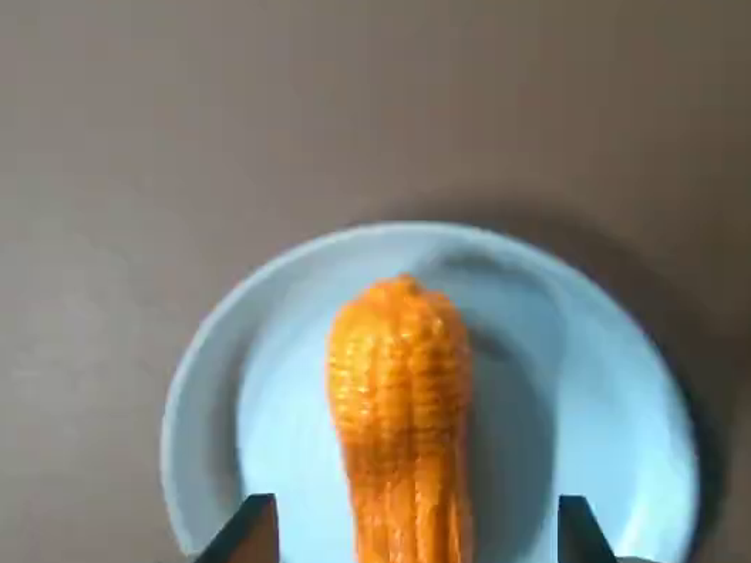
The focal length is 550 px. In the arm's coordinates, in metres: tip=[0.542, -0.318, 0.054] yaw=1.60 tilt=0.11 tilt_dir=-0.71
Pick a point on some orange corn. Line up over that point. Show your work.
Orange corn: at (404, 455)
Where the gripper would land: (423, 495)
Gap right in the image ~ -0.005 m
Gap up in the image ~ 0.013 m
Image right, in the arm's axes = (cos(yaw), sin(yaw)) = (cos(1.60), sin(1.60)) = (-0.029, 1.000)
Image up, in the arm's axes = (-sin(yaw), cos(yaw)) = (-1.000, -0.029)
Move = gap right * image right + gap up * image up = -0.005 * (-0.029, 1.000) + 0.013 * (-1.000, -0.029) = (-0.013, -0.005) m
Goal = tip + move = (0.542, -0.318) + (-0.013, -0.005) = (0.529, -0.323) m
Distance to move = sqrt((-0.013)**2 + (-0.005)**2) = 0.014 m
Lined up before the move (within 0.02 m)? 0.014 < 0.02, so yes
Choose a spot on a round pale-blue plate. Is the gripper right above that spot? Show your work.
Round pale-blue plate: at (605, 425)
Where the gripper would land: (423, 495)
Gap right in the image ~ 0.059 m
Gap up in the image ~ 0.008 m
Image right, in the arm's axes = (cos(yaw), sin(yaw)) = (cos(1.60), sin(1.60)) = (-0.029, 1.000)
Image up, in the arm's axes = (-sin(yaw), cos(yaw)) = (-1.000, -0.029)
Move = gap right * image right + gap up * image up = 0.059 * (-0.029, 1.000) + 0.008 * (-1.000, -0.029) = (-0.010, 0.059) m
Goal = tip + move = (0.542, -0.318) + (-0.010, 0.059) = (0.532, -0.259) m
Distance to move = sqrt((-0.010)**2 + 0.059**2) = 0.060 m
Lined up (within 0.02 m)? 0.060 >= 0.02, so no
